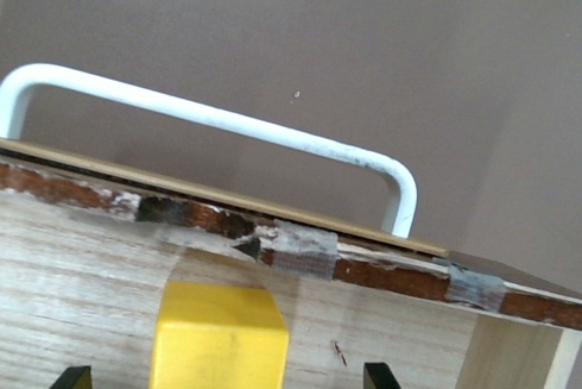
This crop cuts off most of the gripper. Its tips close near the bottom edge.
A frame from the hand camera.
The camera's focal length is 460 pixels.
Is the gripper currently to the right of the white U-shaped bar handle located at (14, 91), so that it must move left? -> yes
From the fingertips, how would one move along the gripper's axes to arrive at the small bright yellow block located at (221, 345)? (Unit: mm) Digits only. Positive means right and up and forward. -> (-2, +11, -2)
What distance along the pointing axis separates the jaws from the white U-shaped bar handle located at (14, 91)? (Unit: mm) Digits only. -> 10
